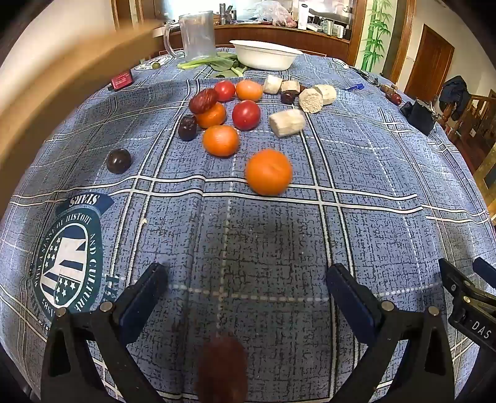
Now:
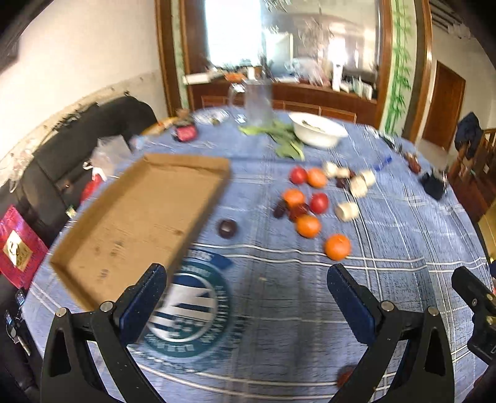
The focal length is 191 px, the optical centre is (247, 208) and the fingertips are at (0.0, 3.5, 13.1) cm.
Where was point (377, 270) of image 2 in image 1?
[341, 207]
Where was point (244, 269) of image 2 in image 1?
[121, 207]
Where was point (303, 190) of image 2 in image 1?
[231, 106]
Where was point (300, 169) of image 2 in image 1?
[228, 82]
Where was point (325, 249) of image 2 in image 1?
[246, 172]
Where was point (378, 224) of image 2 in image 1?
[343, 144]
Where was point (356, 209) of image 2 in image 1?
[303, 119]
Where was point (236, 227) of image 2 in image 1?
[131, 158]
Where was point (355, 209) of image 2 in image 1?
[298, 118]
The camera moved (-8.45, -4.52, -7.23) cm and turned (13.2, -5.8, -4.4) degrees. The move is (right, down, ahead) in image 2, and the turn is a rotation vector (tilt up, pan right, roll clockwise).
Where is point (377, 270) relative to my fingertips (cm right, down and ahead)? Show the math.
Same point in image 1: (341, 207)
Lens distortion: too large to triangulate
Depth ≈ 19.7 cm
Right of the camera ≈ 17.1 cm
Down from the camera ≈ 8.1 cm
Offset = (right, down, depth) - fingertips = (17.1, 8.1, 19.7) - (0.0, 3.5, 13.1) = (17.1, 4.6, 6.6) cm
Between the fingers? no
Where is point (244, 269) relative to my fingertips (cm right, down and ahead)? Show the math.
Same point in image 1: (121, 207)
Lens distortion: too large to triangulate
Depth ≈ 21.3 cm
Right of the camera ≈ -0.3 cm
Down from the camera ≈ 7.0 cm
Offset = (right, down, depth) - fingertips = (-0.3, 7.0, 21.3) - (0.0, 3.5, 13.1) = (-0.3, 3.5, 8.2) cm
Between the fingers? no
